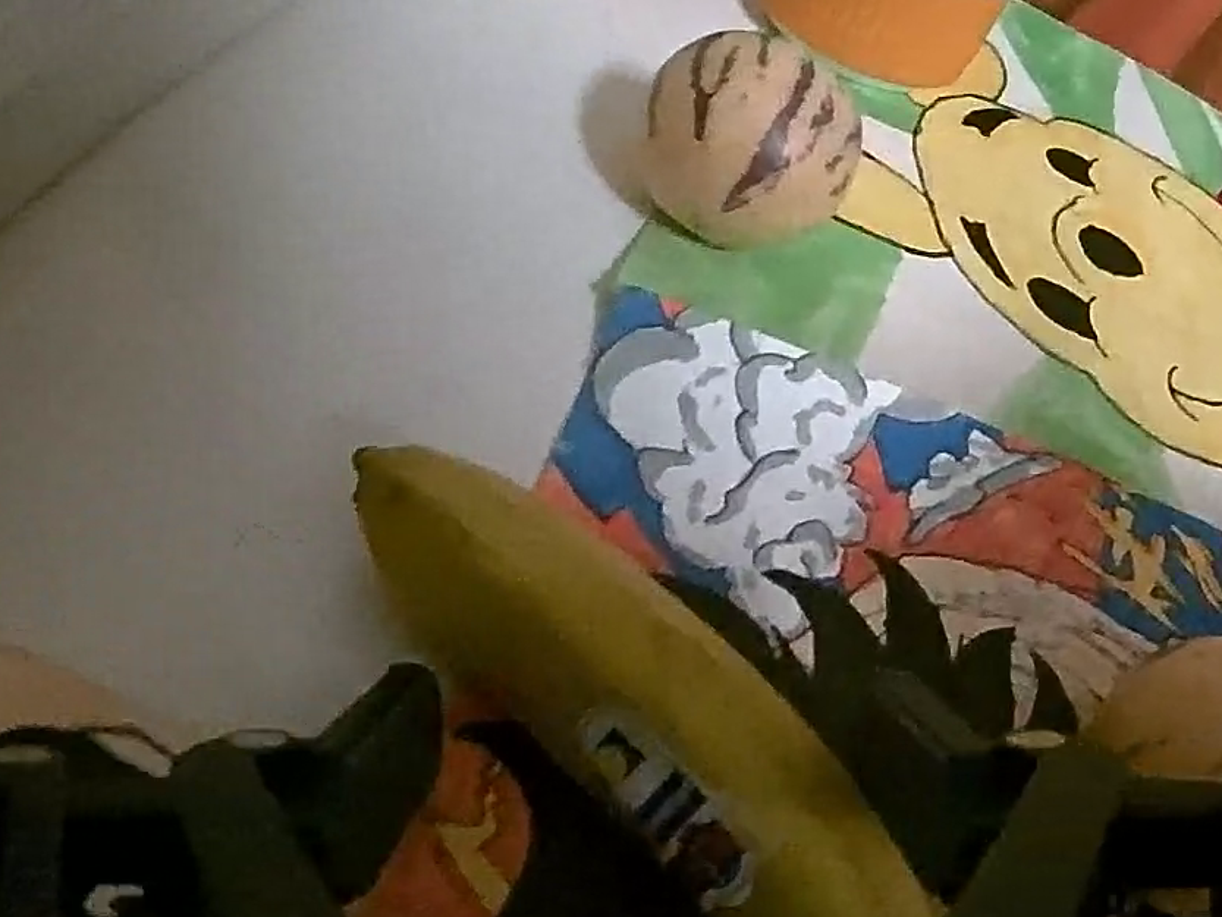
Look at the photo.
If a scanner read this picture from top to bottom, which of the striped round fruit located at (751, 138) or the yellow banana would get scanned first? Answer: the striped round fruit
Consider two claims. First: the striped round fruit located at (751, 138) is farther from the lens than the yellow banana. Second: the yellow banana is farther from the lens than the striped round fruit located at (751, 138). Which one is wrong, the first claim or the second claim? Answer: the second claim
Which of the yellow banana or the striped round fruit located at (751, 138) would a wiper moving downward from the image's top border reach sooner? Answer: the striped round fruit
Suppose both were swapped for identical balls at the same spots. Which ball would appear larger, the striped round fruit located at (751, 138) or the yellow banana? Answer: the yellow banana
